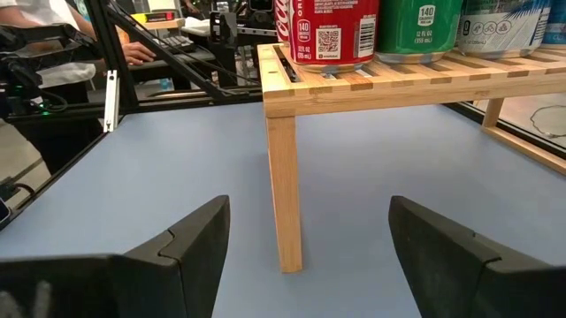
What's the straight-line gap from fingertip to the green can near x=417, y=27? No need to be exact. Close to 0.17 metres.
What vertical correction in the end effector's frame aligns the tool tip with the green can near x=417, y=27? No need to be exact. Move 0.07 metres up.
